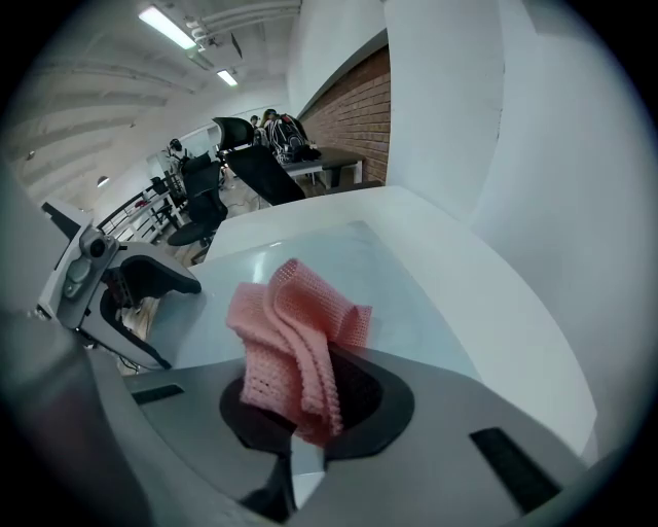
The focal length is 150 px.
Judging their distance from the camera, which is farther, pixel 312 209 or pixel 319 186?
pixel 319 186

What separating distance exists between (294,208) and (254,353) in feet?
1.335

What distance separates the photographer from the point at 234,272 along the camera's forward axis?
181mm

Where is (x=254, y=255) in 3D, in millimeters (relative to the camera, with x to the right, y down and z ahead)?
(-102, -13, 200)

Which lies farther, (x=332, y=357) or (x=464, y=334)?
(x=464, y=334)

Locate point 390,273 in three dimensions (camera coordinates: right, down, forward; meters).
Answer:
(0.064, 0.008, 0.156)

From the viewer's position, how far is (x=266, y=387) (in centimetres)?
6.9

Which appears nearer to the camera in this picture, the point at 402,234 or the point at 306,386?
the point at 306,386

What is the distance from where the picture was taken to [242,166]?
597 millimetres

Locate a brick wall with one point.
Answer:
(354, 104)

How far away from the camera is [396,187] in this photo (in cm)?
49.3

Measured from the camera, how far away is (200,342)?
11.7cm

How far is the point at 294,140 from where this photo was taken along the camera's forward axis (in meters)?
1.084

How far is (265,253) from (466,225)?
0.444 metres

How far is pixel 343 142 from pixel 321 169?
63.8 centimetres

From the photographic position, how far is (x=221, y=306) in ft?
0.480

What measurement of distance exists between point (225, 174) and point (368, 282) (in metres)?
5.740

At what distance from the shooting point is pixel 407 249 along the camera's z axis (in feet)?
0.853
